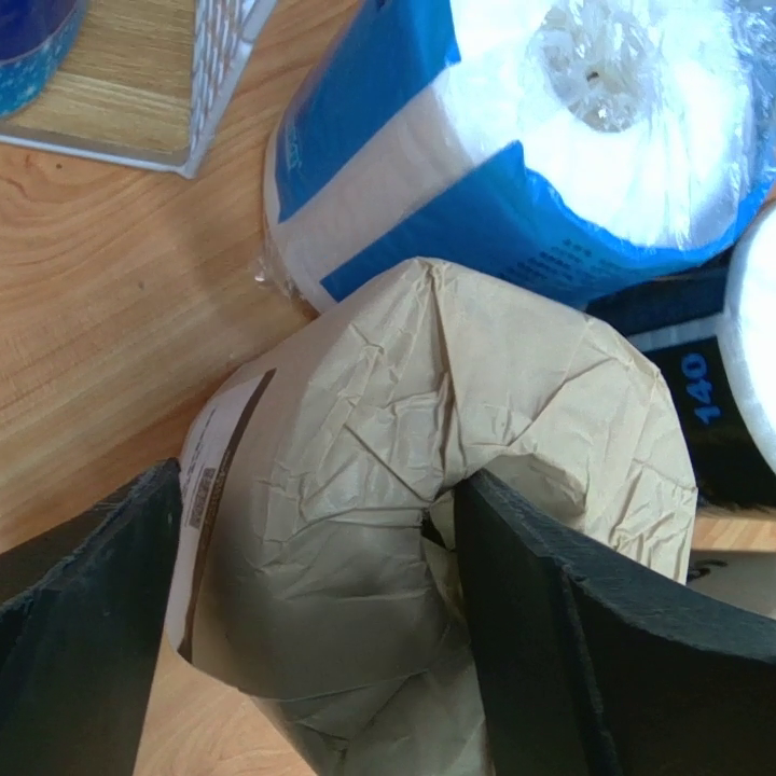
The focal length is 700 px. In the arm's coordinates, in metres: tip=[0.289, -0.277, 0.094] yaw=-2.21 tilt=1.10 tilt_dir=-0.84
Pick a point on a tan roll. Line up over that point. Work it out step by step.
Tan roll: pixel (382, 404)
Spot straight below the gripper: (316, 483)
Gap right in the picture ~ 0.004 m
Gap up in the picture ~ 0.013 m
Picture right, in the arm's axes = (cos(yaw), sin(yaw)) = (cos(-2.21), sin(-2.21)) = (-0.597, -0.803)
Picture up, in the arm's axes = (-sin(yaw), cos(yaw)) = (0.803, -0.597)
Move = gap right * picture right + gap up * picture up = 0.004 * (-0.597, -0.803) + 0.013 * (0.803, -0.597) = (0.008, -0.011) m
New position = tip + move = (0.289, -0.277) + (0.008, -0.011) = (0.297, -0.288) m
Distance to move = sqrt(0.008**2 + (-0.011)**2) = 0.014 m
Already lined up (within 0.02 m)? 0.014 < 0.02, so yes
